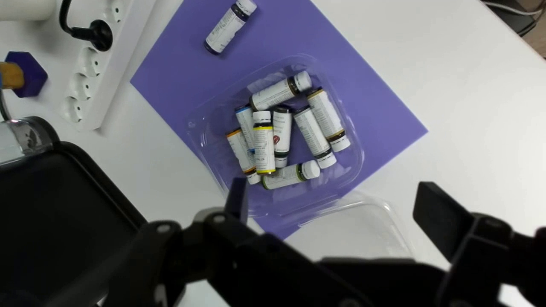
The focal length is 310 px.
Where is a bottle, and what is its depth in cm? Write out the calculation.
Location: (283, 91)
Opposite edges: (251, 105), (310, 78)
Size in pixels = sqrt((310 - 251)**2 + (105 - 78)**2) = 65 px
Physical size ~ 7.9 cm
Depth = focal length * physical size / size in pixels = 310 * 7.9 / 65 = 37.7 cm
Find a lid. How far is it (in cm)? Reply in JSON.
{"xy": [309, 166], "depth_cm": 37.9}
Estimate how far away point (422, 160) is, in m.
0.370
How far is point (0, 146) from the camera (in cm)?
52.5
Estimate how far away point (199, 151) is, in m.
0.460
